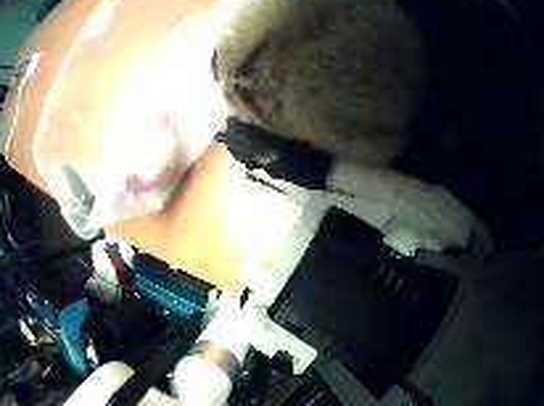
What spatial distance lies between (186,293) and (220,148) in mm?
339

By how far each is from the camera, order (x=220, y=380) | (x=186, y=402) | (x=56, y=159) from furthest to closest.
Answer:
(x=56, y=159) → (x=220, y=380) → (x=186, y=402)

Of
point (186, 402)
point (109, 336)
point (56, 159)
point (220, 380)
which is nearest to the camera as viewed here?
point (186, 402)

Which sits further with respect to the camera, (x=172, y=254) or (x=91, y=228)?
(x=172, y=254)

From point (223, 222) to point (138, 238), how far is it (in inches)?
8.63

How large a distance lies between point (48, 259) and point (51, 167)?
3.160 feet

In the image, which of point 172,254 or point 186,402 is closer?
point 186,402

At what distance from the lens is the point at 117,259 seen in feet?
2.884

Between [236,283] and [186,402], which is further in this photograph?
[236,283]

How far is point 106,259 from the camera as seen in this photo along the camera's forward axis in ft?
2.866

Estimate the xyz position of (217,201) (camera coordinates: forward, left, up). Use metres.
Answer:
(0.345, 0.095, 0.004)

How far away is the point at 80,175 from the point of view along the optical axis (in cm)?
26.1

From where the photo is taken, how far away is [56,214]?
4.762 ft

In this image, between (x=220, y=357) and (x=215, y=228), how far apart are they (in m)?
0.221

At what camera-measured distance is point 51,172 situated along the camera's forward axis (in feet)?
0.720

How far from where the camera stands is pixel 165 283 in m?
0.414

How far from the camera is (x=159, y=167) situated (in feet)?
0.869

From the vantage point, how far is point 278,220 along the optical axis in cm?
33.2

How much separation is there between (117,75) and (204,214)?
361 mm

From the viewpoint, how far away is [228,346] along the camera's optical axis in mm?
262

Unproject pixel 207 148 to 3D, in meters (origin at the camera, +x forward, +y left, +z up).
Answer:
(0.343, 0.113, 0.101)

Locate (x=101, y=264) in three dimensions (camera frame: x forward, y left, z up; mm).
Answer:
(887, 1035, -362)

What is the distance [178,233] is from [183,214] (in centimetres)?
4.1
